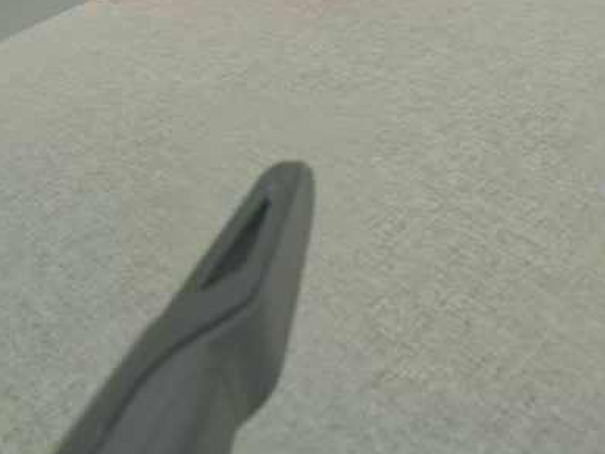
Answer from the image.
What's the range from the camera to point <111, 63>? Report lengths in centimeters.
Answer:
Estimated at 41.9 centimetres.
Figure out whether point <329, 379> or point <139, 180> is nearer the camera.
Answer:
Closer: point <329, 379>
From where the camera stands, is point <196, 432> or point <230, 2> closer?
Answer:
Going with point <196, 432>.
